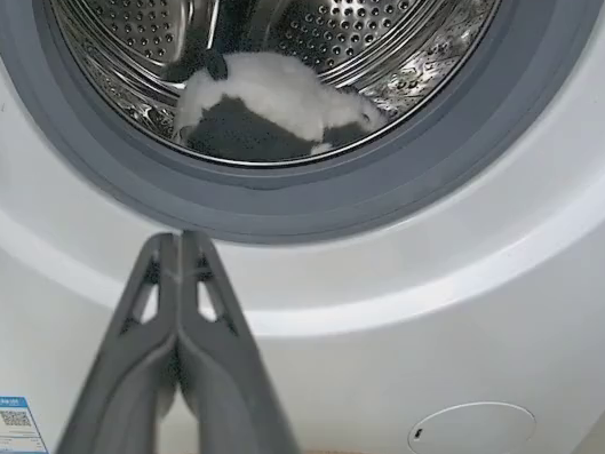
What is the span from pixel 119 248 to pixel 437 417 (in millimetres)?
331

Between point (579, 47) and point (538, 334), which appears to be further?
point (538, 334)

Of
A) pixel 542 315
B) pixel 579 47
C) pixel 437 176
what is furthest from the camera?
pixel 542 315

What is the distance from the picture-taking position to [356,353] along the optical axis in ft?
1.544

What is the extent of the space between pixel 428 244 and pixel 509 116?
0.107 m

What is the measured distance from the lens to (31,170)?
1.161ft

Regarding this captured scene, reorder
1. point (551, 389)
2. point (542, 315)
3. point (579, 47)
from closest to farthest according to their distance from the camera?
point (579, 47) → point (542, 315) → point (551, 389)

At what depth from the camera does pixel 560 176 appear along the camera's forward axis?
15.77 inches

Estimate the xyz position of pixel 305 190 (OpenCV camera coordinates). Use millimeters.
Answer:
(0, -27, 432)

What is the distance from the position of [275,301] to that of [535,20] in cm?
25.8

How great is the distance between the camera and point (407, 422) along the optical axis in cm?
54.3

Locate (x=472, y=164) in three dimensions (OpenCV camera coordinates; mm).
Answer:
(105, -40, 386)

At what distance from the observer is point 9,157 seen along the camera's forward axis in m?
0.345

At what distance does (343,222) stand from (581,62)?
0.557 feet

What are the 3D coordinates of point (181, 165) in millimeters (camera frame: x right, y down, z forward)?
(-97, -48, 432)

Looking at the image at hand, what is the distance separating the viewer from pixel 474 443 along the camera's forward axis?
578 millimetres

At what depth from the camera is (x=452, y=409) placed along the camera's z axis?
1.754 feet

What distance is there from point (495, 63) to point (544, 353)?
0.244 metres

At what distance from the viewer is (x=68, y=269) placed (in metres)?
0.400

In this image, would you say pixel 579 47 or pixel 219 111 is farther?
pixel 219 111

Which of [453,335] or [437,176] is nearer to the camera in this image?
[437,176]

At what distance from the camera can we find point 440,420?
0.547 metres

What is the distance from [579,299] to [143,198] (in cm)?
32.4
